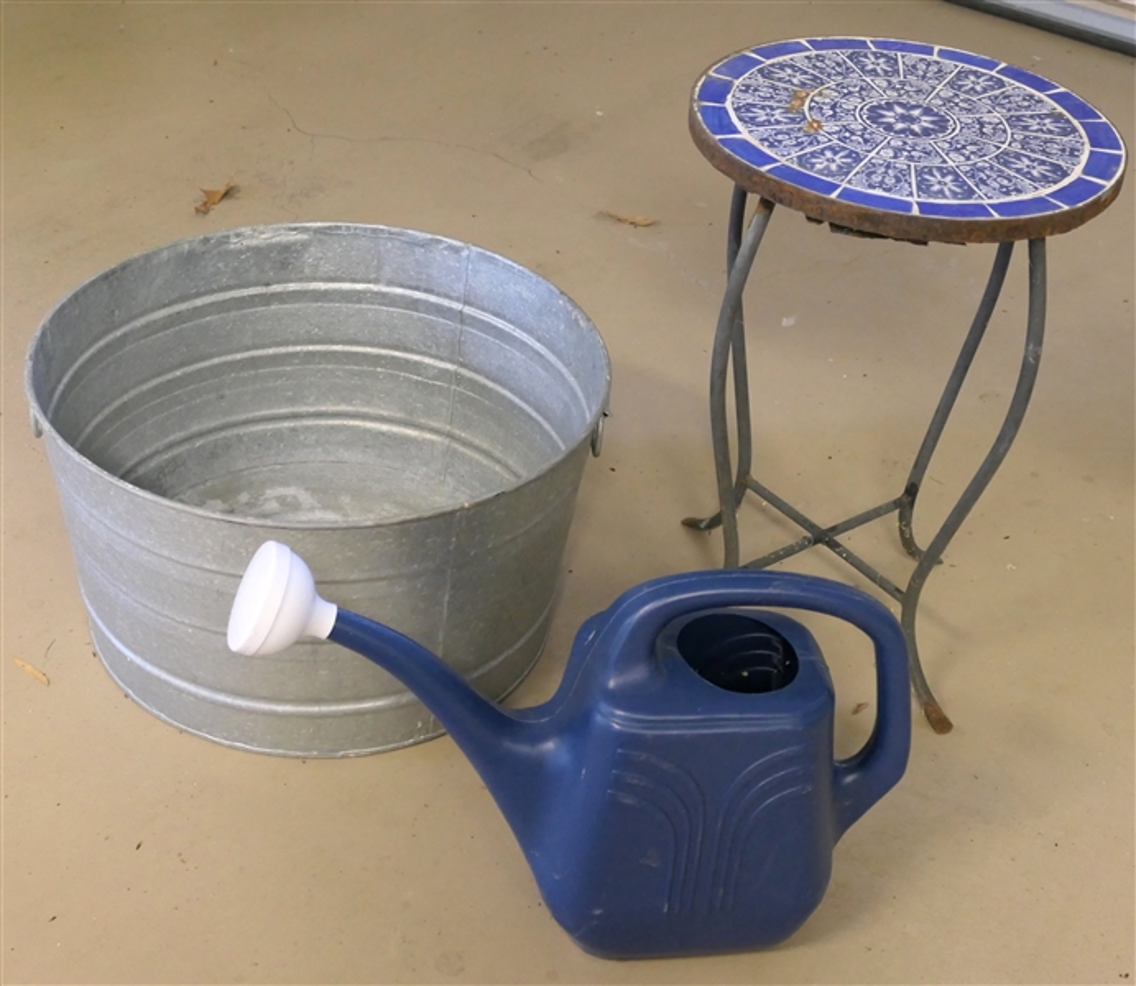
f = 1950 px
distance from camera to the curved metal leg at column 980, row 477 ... 1.74m
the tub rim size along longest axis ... 0.50m
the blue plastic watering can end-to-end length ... 0.52m
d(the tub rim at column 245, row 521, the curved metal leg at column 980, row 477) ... 0.65m
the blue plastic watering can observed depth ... 1.50m
